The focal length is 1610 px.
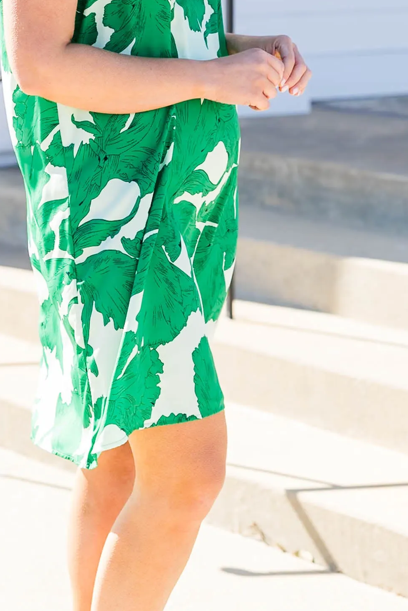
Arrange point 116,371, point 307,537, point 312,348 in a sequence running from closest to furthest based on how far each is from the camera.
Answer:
point 116,371 < point 307,537 < point 312,348

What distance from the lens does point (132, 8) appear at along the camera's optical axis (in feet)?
7.02

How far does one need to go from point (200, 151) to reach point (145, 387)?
337 millimetres

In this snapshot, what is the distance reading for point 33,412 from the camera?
2.42 m

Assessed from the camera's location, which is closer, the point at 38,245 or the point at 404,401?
the point at 38,245

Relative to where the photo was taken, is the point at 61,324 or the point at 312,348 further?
the point at 312,348

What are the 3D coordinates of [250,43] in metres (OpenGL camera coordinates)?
(0.07, 0.39, -2.39)

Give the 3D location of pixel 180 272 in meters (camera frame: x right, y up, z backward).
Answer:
(-0.03, 0.04, -2.19)

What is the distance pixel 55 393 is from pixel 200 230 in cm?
31

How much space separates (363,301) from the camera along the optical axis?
4230 millimetres

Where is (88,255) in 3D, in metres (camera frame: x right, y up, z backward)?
(-0.16, 0.07, -2.17)

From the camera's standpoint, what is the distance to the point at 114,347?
2164 millimetres

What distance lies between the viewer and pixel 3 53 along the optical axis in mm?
2275

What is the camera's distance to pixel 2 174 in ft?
18.9

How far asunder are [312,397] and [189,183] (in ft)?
5.36

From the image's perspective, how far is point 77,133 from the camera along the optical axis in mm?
2162

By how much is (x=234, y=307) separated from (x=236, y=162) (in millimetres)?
2198

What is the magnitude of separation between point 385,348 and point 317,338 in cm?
20

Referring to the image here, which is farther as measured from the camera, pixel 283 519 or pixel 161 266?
pixel 283 519

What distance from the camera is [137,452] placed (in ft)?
7.28

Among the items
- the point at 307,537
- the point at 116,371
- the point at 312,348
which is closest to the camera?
the point at 116,371

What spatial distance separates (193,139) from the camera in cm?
220

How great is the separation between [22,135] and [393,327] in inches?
80.5
